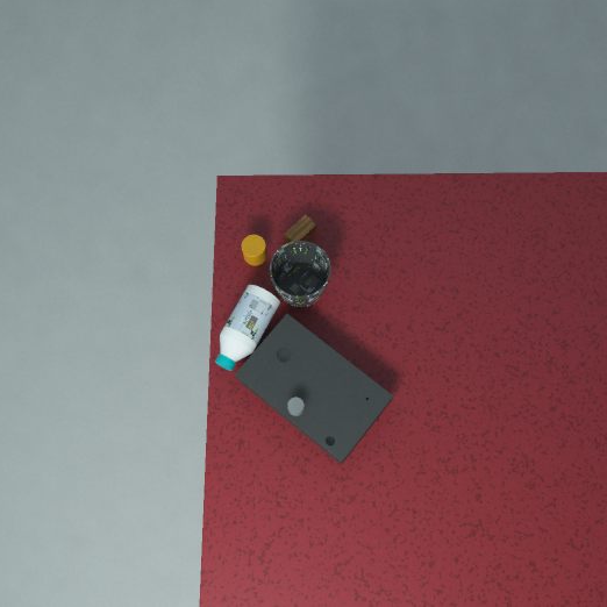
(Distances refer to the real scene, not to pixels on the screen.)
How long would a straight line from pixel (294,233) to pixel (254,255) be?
about 8.0 cm
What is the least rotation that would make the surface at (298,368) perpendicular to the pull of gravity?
about 0 degrees
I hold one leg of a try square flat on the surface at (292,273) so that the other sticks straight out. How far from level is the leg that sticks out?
about 90 degrees
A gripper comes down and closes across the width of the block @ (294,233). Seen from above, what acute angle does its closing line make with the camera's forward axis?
about 44 degrees
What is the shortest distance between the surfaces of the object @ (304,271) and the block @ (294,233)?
about 2.0 cm
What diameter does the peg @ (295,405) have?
about 2.4 cm
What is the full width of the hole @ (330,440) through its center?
about 1.4 cm
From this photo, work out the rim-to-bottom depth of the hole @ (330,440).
about 0.8 cm
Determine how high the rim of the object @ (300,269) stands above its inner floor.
about 6.4 cm
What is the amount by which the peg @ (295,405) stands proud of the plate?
about 2.1 cm
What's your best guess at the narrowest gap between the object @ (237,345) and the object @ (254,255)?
about 4.7 cm
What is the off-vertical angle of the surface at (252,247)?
about 90 degrees
